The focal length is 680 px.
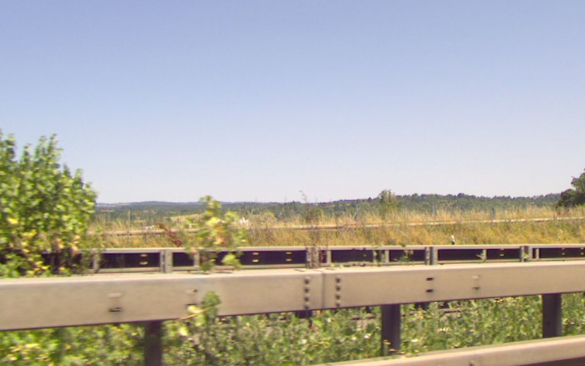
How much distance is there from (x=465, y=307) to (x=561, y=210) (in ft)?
126

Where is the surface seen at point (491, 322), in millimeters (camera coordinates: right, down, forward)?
(1236, 832, 4145)

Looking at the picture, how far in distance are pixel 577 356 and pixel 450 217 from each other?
104 feet

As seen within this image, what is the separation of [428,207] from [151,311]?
106ft

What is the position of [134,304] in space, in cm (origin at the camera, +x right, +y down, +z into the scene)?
(-66, 49, 281)

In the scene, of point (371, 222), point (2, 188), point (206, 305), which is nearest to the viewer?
point (206, 305)

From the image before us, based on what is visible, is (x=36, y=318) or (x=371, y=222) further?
(x=371, y=222)

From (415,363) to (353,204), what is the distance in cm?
2846

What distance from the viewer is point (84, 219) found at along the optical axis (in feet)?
15.4

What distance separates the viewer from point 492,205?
38685mm

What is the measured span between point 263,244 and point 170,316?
295 centimetres

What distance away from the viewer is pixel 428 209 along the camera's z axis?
112 feet

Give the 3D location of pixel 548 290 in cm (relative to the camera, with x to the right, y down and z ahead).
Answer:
(167, 67, 433)

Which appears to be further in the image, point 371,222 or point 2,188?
point 371,222

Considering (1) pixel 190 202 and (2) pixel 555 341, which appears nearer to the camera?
(1) pixel 190 202

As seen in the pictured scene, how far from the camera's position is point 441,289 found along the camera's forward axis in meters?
3.62

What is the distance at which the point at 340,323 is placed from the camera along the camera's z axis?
4.08 metres

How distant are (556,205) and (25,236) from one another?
41.1m

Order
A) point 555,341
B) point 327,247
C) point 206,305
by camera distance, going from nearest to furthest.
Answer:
1. point 206,305
2. point 555,341
3. point 327,247

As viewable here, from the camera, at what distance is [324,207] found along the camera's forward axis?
32287 millimetres

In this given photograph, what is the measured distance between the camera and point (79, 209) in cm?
474

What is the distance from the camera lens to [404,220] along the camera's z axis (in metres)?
33.5

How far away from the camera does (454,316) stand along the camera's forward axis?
206 inches
